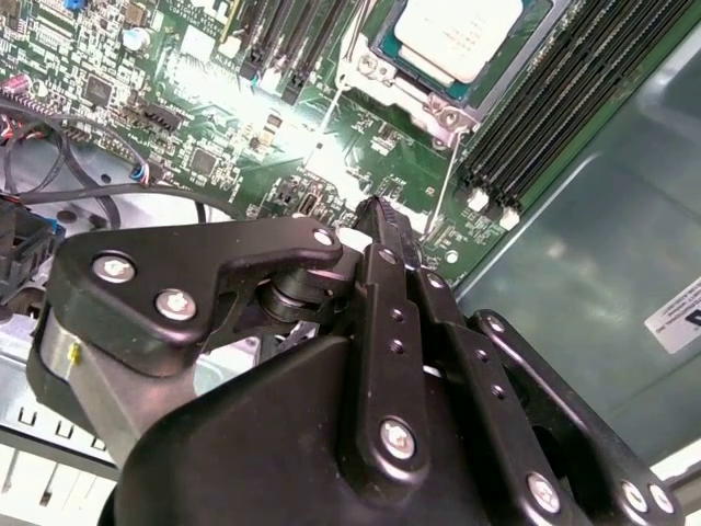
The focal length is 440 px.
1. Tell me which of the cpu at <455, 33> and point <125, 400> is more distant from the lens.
cpu at <455, 33>
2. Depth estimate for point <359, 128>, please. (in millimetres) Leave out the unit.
219
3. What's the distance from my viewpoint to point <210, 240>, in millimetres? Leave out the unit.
94
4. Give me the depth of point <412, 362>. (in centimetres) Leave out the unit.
8.4
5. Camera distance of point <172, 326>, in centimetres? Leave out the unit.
6.9
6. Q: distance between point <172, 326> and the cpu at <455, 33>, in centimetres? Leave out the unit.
17.6
